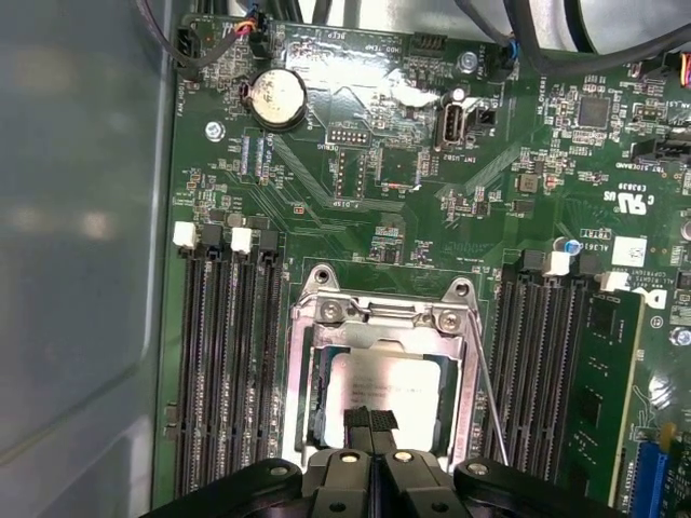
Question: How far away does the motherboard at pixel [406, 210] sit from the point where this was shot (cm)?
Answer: 17.1 cm

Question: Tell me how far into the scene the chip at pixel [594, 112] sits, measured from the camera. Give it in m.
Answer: 0.168 m

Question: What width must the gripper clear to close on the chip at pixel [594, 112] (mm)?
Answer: 12 mm

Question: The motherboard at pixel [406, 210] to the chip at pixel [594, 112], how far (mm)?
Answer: 84 mm

